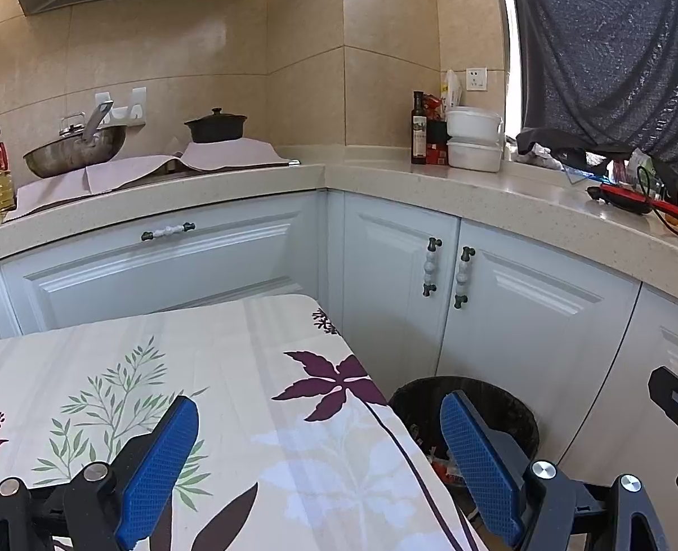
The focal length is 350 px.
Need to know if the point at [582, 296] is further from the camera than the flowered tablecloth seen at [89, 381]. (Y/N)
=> Y
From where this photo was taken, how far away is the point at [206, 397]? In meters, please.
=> I'd say 0.32 m.
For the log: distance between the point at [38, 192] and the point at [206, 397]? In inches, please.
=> Somewhere around 28 in.
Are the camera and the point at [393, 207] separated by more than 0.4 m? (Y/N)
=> Y
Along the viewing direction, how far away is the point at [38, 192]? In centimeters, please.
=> I'd estimate 57 cm.
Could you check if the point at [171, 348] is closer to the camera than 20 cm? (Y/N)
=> N
